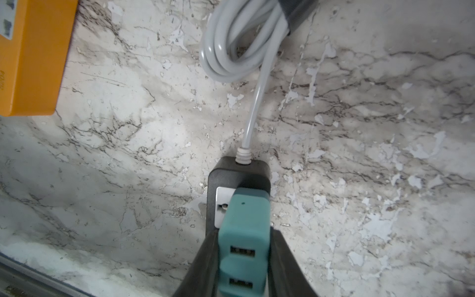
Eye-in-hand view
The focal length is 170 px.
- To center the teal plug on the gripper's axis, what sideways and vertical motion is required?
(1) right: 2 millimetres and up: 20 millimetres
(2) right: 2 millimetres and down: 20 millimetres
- 1
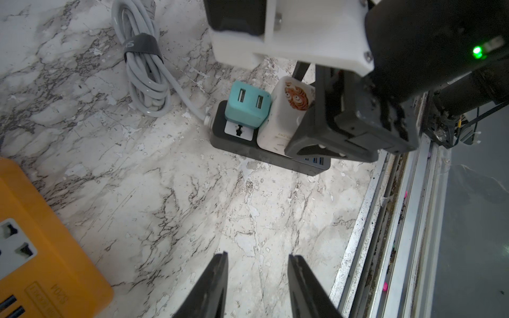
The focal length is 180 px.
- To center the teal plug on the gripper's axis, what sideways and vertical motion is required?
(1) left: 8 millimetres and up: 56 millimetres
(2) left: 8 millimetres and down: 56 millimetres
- 1
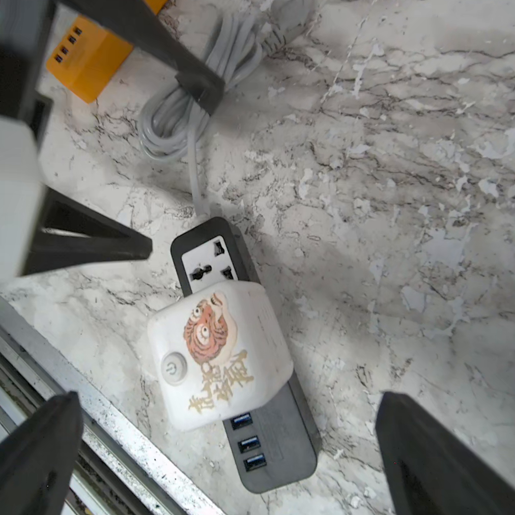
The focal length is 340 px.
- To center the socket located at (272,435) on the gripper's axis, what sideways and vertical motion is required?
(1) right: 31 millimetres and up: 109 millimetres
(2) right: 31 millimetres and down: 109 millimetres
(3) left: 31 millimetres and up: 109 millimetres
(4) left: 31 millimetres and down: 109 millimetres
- 2
